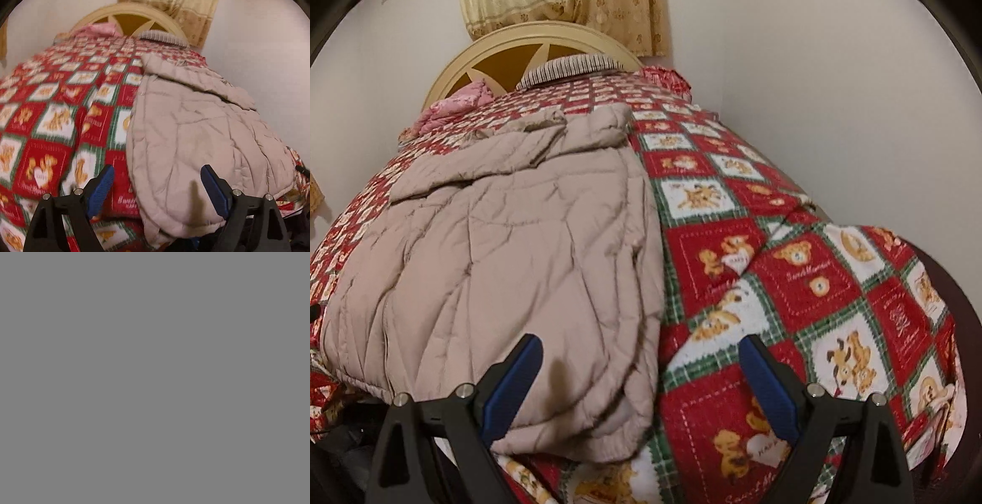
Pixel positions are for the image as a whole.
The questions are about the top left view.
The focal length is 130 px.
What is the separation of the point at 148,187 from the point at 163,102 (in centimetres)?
15.8

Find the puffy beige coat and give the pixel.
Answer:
[197, 133]

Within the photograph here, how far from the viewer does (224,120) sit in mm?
224

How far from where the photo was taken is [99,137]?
0.167 metres

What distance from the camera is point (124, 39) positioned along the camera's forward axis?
0.968 meters

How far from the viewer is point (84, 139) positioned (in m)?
0.154

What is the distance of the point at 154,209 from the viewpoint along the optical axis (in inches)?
4.00

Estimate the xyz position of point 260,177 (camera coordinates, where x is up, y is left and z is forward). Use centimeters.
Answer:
(-8.5, -17.8, 14.5)

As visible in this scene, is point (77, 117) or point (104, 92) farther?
point (104, 92)

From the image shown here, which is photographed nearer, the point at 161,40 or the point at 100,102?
the point at 100,102

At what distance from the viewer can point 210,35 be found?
4.752ft

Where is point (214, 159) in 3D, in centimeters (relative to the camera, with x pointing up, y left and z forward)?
(-4.2, -7.7, 14.7)

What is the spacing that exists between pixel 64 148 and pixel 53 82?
206 mm

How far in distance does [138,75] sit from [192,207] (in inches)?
13.14

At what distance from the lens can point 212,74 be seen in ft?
1.586

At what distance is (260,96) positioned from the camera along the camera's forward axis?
1.090 meters

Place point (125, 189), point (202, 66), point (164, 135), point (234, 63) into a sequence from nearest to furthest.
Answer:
1. point (125, 189)
2. point (164, 135)
3. point (202, 66)
4. point (234, 63)

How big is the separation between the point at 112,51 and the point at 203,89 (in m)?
0.470
